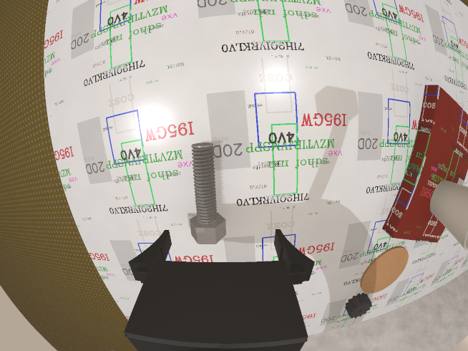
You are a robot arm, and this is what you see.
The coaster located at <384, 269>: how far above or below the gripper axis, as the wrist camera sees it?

3.8 in down in the wrist view.

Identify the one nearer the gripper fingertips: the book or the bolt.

The bolt.

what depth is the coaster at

Somewhere near 9.6 in.

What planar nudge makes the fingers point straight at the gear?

8.3 in to the right and 6.0 in down, roughly.

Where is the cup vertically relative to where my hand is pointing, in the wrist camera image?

Target offset 1.5 in up.

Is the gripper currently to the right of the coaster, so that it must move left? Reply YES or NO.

NO.

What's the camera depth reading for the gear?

Looks like 9.8 in.

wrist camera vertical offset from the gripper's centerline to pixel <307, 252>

Pixel <307, 252> is 1.9 in down.

